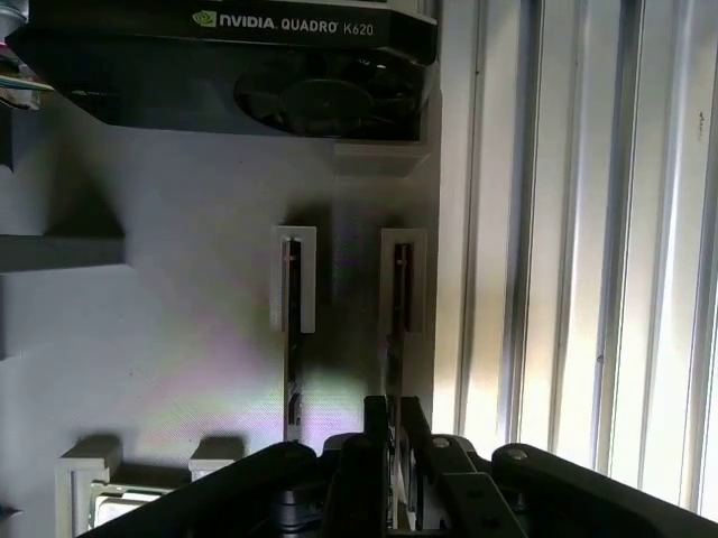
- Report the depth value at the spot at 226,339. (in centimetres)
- Roughly 16.8 centimetres from the viewpoint.
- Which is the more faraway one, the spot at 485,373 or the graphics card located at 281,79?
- The spot at 485,373 is more distant.
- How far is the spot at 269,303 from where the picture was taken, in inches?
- Its depth is about 6.6 inches.
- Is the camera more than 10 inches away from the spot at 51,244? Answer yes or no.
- No.
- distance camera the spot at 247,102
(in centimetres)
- Somewhere near 11.9 centimetres.
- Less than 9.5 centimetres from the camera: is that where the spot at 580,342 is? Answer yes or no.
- No.
